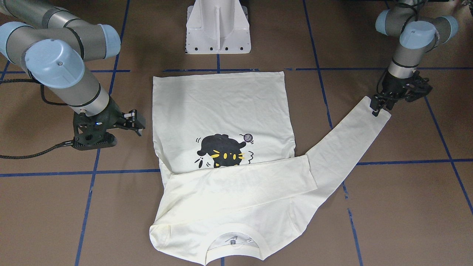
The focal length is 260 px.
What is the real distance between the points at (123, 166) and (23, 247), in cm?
33.5
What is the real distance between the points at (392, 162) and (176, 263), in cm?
76.9
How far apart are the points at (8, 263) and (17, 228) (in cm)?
9.2
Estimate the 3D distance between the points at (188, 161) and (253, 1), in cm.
81.8
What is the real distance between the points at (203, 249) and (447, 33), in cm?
92.5
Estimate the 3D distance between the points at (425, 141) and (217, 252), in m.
0.816
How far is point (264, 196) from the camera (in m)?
0.796
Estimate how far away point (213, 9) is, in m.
0.918
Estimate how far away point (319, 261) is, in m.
0.730
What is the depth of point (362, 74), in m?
1.023
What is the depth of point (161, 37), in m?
1.060
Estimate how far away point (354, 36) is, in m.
1.118
